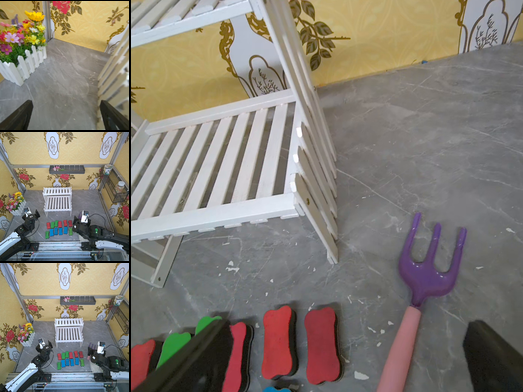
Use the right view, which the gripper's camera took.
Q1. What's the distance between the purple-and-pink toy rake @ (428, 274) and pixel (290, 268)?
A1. About 18.9 centimetres, straight-line.

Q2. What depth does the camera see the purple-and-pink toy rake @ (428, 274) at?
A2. Looks like 30.7 centimetres.

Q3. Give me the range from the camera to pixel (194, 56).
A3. About 63.0 centimetres.

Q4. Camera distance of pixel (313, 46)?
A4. Roughly 60.2 centimetres from the viewpoint.

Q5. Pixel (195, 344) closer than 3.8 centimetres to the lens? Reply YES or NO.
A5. NO

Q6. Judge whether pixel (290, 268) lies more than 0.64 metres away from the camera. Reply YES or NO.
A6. NO

